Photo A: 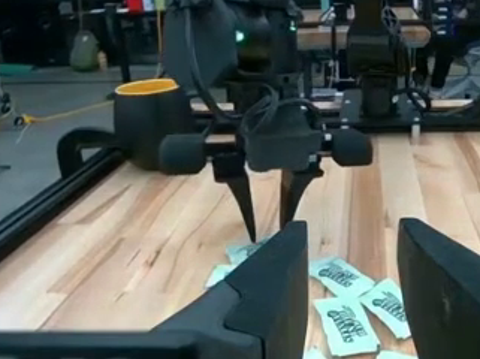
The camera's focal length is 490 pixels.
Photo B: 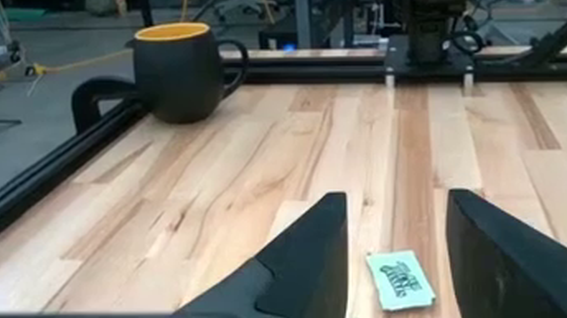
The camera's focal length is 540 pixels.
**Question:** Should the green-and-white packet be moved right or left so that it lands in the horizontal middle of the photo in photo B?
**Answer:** left

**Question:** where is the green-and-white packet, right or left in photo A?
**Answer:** right

